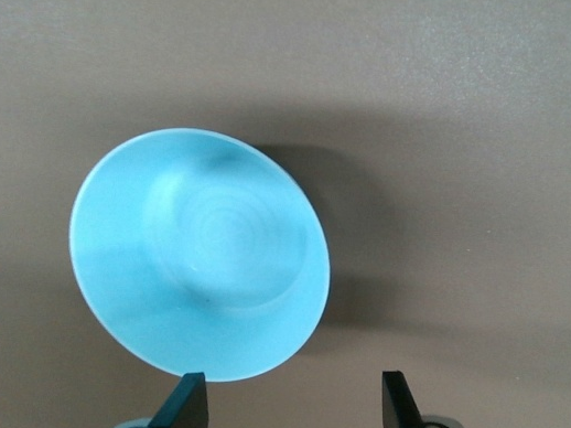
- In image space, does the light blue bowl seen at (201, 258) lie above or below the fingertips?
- The light blue bowl seen at (201, 258) appears above the fingertips in the 2D image.
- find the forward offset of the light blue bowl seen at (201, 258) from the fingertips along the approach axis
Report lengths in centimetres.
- 8.8 centimetres.
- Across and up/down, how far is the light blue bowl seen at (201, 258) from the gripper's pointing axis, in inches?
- The gripper should go 2.3 inches to the left and 1.5 inches up.
